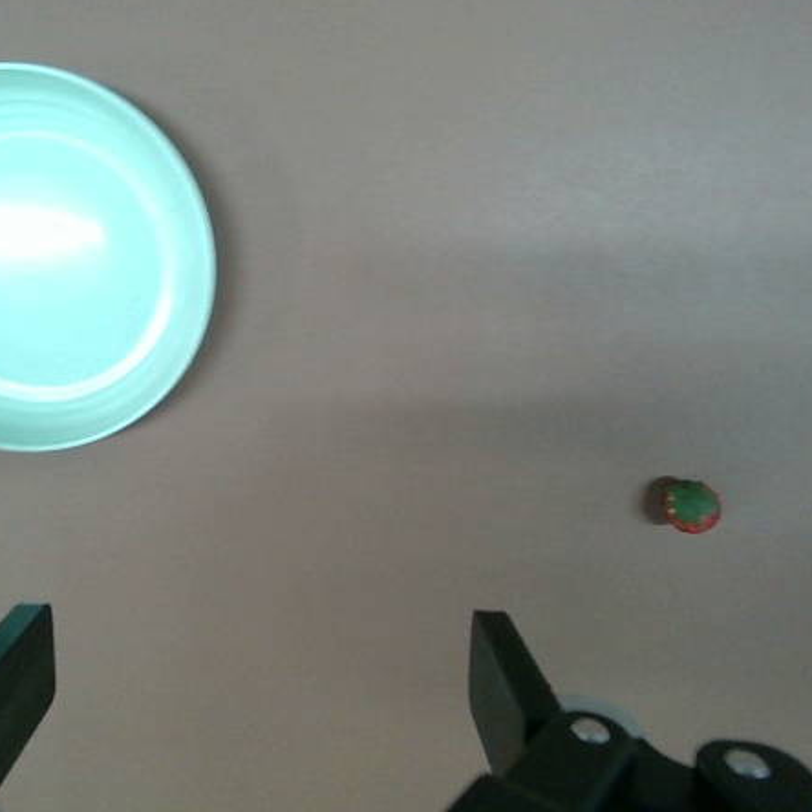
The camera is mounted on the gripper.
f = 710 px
the plate seen at column 19, row 258 from gripper fingertips (centimeters) = 29.5
